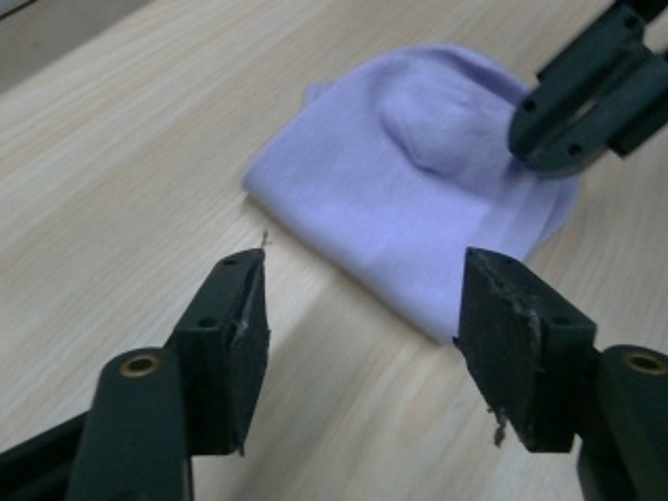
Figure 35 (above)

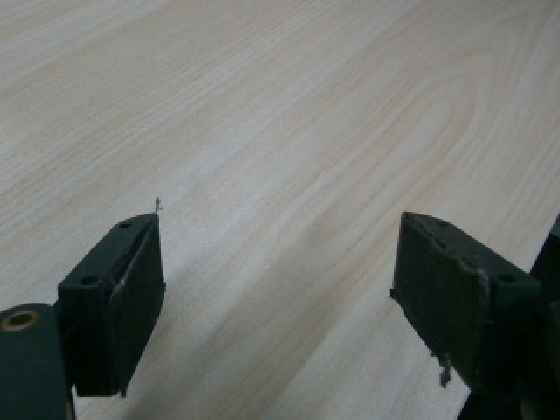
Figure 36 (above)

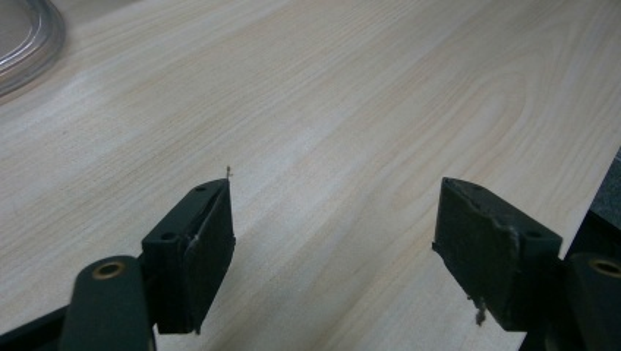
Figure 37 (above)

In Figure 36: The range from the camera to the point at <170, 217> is 12.5 cm.
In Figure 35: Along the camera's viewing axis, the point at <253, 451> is 11.7 cm out.
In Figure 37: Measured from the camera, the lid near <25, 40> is 14.3 cm away.
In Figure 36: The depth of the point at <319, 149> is 15.1 cm.
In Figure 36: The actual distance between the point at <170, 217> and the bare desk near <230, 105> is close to 5.5 cm.
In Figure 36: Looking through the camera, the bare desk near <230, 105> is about 15.2 cm away.
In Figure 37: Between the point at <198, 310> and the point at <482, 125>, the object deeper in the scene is the point at <482, 125>.
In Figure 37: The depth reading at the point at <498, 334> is 11.5 cm.
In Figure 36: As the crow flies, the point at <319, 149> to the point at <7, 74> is 12.3 cm.
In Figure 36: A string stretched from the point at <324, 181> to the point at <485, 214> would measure 6.5 cm.
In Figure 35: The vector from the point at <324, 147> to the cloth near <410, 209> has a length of 3.4 cm.
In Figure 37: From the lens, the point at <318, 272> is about 11.7 cm away.
